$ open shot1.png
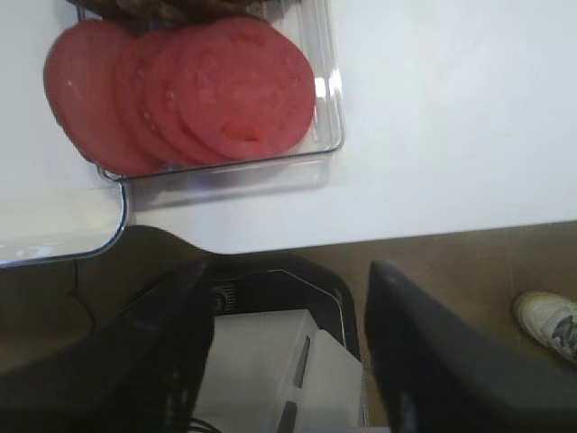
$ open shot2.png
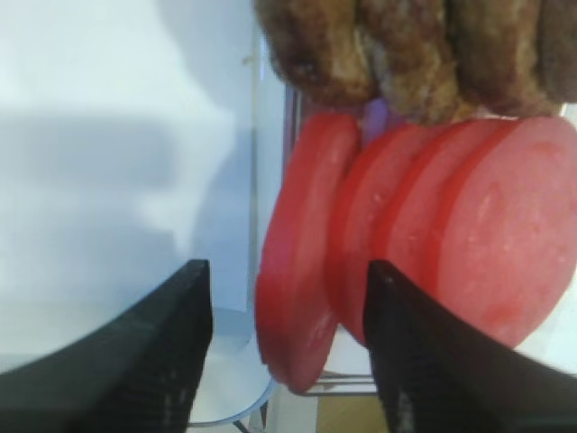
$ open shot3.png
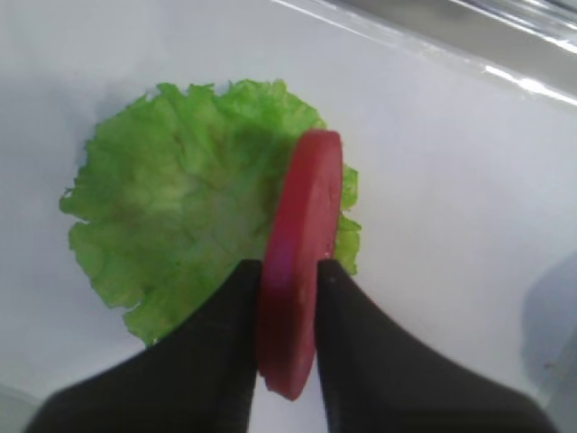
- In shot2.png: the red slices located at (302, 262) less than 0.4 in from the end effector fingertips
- no
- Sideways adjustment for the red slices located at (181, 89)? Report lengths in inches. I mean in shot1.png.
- 2.3 in left
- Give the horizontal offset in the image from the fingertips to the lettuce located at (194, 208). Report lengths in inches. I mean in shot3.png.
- 1.6 in left
